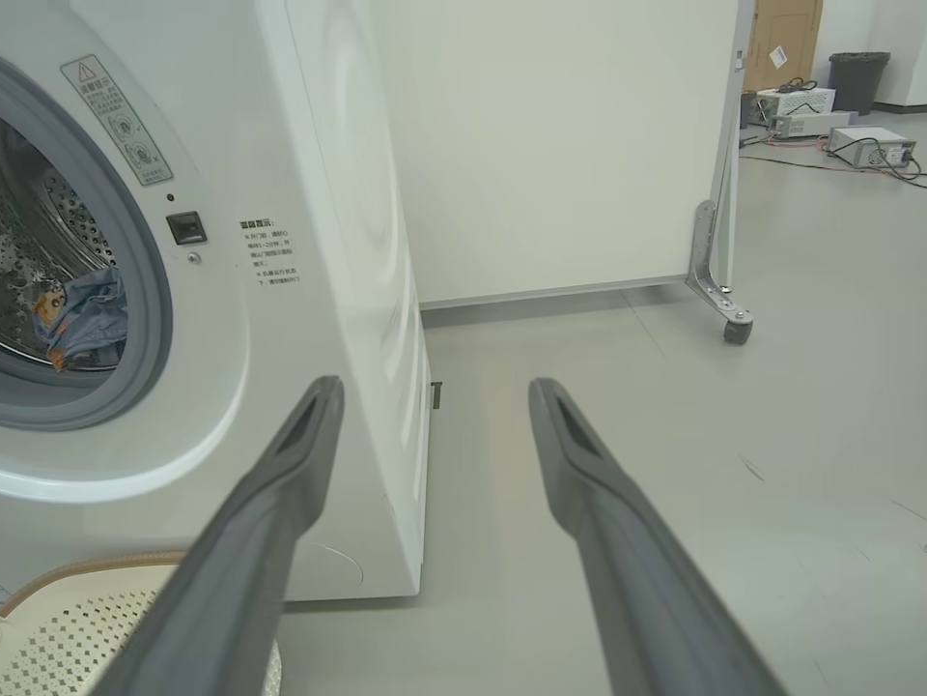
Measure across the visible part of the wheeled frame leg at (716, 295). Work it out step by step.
Actual size ≈ 24.3 cm
Opposite edges: (694, 224), (732, 343)
Size in the image = √((732 − 694)² + (343 − 224)²) = 125 px
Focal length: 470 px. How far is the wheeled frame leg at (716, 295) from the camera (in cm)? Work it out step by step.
Distance = focal length × actual size / size in the image = 470 × 24.3 / 125 = 91.4 cm
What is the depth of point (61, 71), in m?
0.264
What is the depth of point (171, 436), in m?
0.415
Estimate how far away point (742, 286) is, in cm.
101.3
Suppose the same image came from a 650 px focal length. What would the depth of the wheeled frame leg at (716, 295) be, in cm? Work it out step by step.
Distance = focal length × actual size / size in the image = 650 × 24.3 / 125 = 126.4 cm
